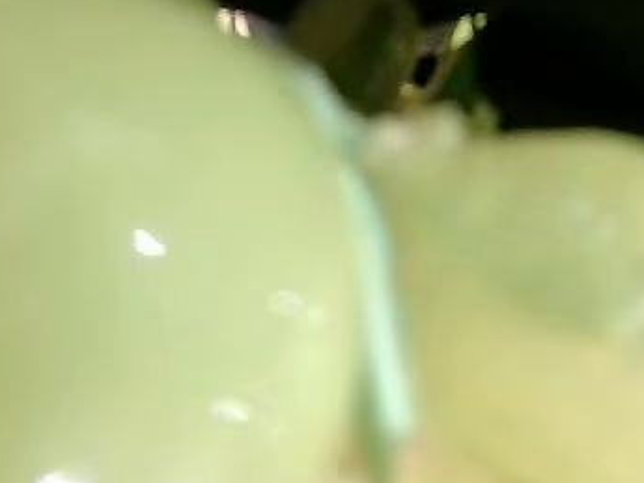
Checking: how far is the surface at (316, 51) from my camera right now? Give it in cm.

Roughly 7.3 centimetres.

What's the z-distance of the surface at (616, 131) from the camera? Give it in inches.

Roughly 2.6 inches.

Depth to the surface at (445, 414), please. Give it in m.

Roughly 0.058 metres.

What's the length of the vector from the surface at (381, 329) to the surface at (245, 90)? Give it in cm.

Roughly 3.1 centimetres.

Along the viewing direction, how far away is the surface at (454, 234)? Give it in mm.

Roughly 66 millimetres.

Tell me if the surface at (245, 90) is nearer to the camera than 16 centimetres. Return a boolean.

True

